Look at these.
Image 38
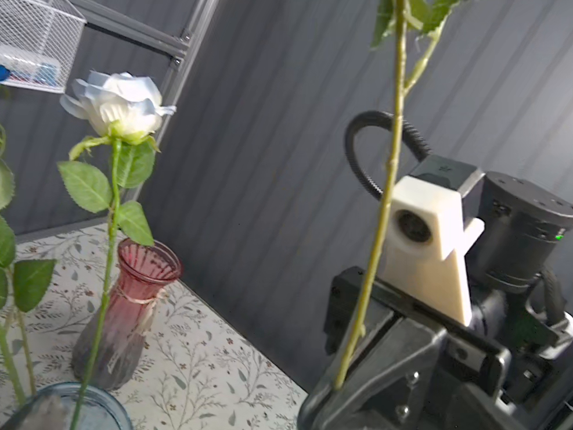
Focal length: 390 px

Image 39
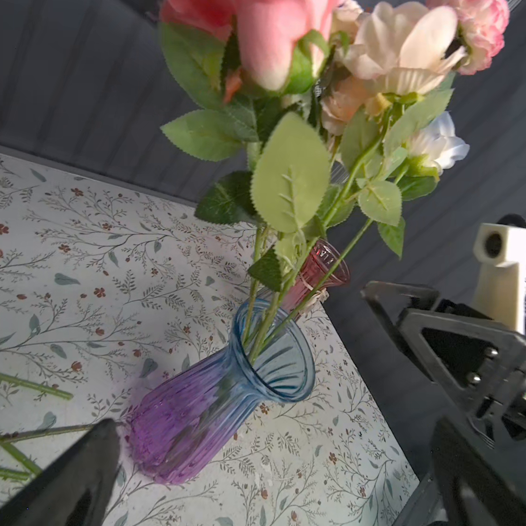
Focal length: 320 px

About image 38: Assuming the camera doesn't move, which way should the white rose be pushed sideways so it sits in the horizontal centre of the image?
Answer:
right
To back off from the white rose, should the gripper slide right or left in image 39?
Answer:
left
